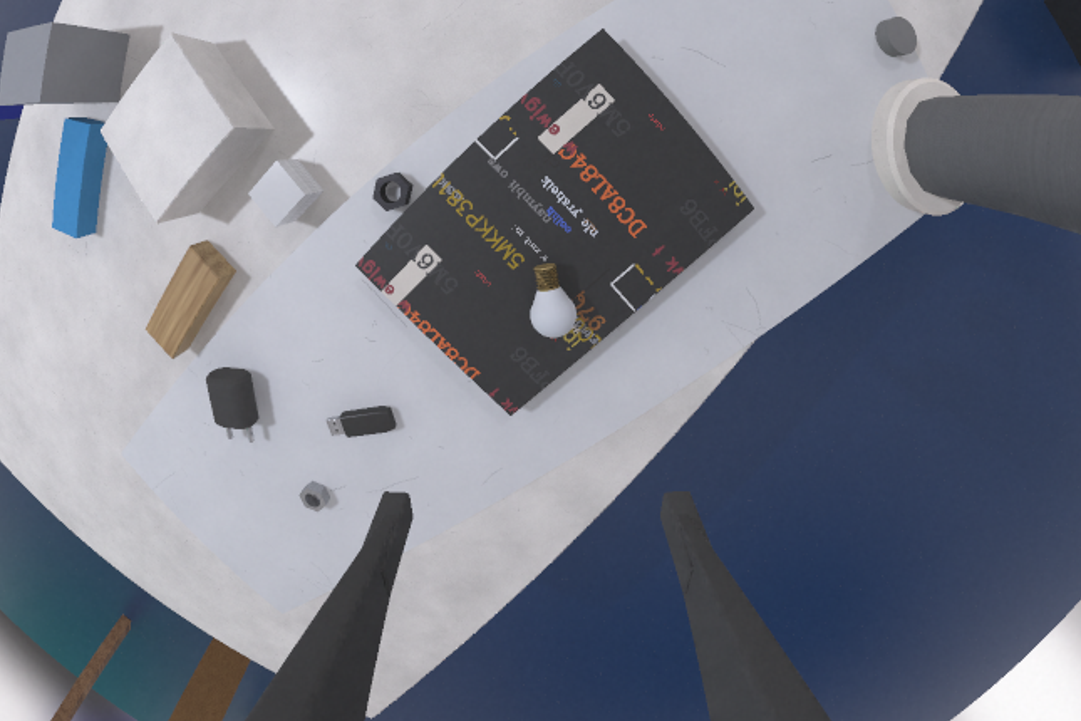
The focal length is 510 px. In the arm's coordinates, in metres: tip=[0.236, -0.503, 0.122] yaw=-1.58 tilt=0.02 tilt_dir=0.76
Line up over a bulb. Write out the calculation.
Bulb: at (552, 304)
Going straight down, the gripper lands at: (540, 323)
Offset right in the picture ≈ 0.006 m
Offset up in the picture ≈ 0.010 m
Picture right, in the arm's axes = (cos(yaw), sin(yaw)) = (cos(-1.58), sin(-1.58)) = (-0.009, -1.000)
Picture up, in the arm's axes = (-sin(yaw), cos(yaw)) = (1.000, -0.009)
Move = offset right · picture right + offset up · picture up = 0.006 · (-0.009, -1.000) + 0.010 · (1.000, -0.009) = (0.010, -0.006) m
New position = tip + move = (0.236, -0.503) + (0.010, -0.006) = (0.246, -0.509) m
Distance to move = √(0.010² + (-0.006)²) = 0.012 m
Lined up to begin with (within 0.02 m)? 0.012 < 0.02, so yes
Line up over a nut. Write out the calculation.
Nut: at (384, 198)
Going straight down, the gripper lands at: (540, 323)
Offset right in the picture ≈ -0.088 m
Offset up in the picture ≈ 0.064 m
Picture right, in the arm's axes = (cos(yaw), sin(yaw)) = (cos(-1.58), sin(-1.58)) = (-0.009, -1.000)
Picture up, in the arm's axes = (-sin(yaw), cos(yaw)) = (1.000, -0.009)
Move = offset right · picture right + offset up · picture up = -0.088 · (-0.009, -1.000) + 0.064 · (1.000, -0.009) = (0.065, 0.087) m
New position = tip + move = (0.236, -0.503) + (0.065, 0.087) = (0.301, -0.416) m
Distance to move = √(0.065² + 0.087²) = 0.109 m
Lined up to begin with (within 0.02 m)? 0.109 ≥ 0.02, so no
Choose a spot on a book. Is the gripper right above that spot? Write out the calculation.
Book: at (563, 203)
Going straight down, the gripper lands at: (540, 323)
Offset right in the picture ≈ 0.012 m
Offset up in the picture ≈ 0.059 m
Picture right, in the arm's axes = (cos(yaw), sin(yaw)) = (cos(-1.58), sin(-1.58)) = (-0.009, -1.000)
Picture up, in the arm's axes = (-sin(yaw), cos(yaw)) = (1.000, -0.009)
Move = offset right · picture right + offset up · picture up = 0.012 · (-0.009, -1.000) + 0.059 · (1.000, -0.009) = (0.059, -0.013) m
New position = tip + move = (0.236, -0.503) + (0.059, -0.013) = (0.295, -0.516) m
Distance to move = √(0.059² + (-0.013)²) = 0.060 m
Lined up (within 0.02 m)? 0.060 ≥ 0.02, so no
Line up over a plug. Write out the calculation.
Plug: at (233, 399)
Going straight down, the gripper lands at: (540, 323)
Offset right in the picture ≈ -0.203 m
Offset up in the picture ≈ -0.056 m
Picture right, in the arm's axes = (cos(yaw), sin(yaw)) = (cos(-1.58), sin(-1.58)) = (-0.009, -1.000)
Picture up, in the arm's axes = (-sin(yaw), cos(yaw)) = (1.000, -0.009)
Move = offset right · picture right + offset up · picture up = -0.203 · (-0.009, -1.000) + (-0.056) · (1.000, -0.009) = (-0.054, 0.204) m
New position = tip + move = (0.236, -0.503) + (-0.054, 0.204) = (0.182, -0.299) m
Distance to move = √((-0.054)² + 0.204²) = 0.211 m
Lined up to begin with (within 0.02 m)? 0.211 ≥ 0.02, so no
